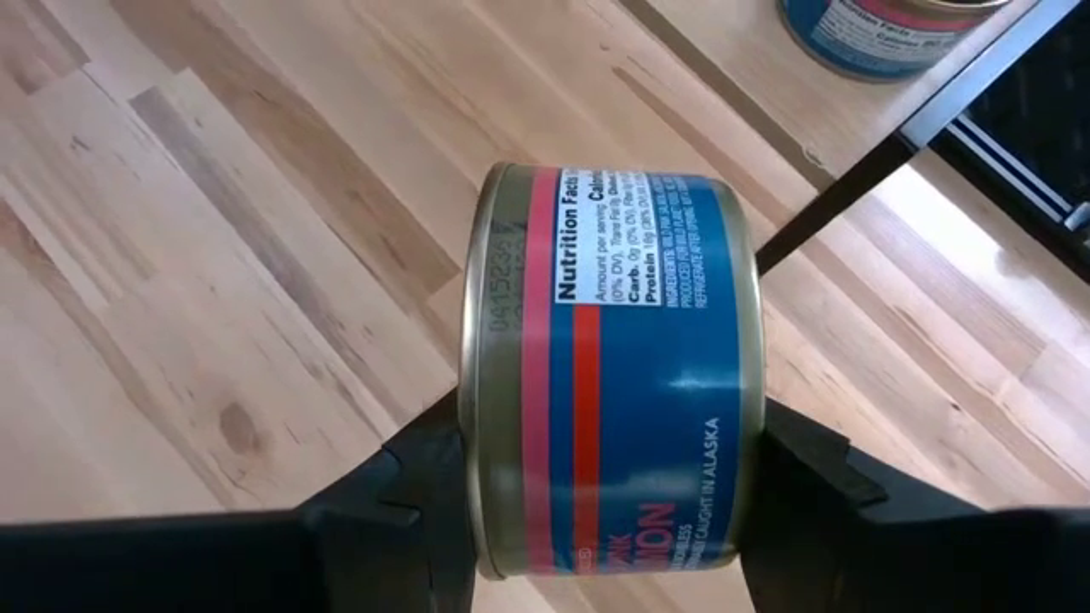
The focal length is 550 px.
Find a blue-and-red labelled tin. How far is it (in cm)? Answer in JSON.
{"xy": [613, 366], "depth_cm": 8.0}
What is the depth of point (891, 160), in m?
0.188
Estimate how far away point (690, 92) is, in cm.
39.8
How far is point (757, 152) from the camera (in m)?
0.389
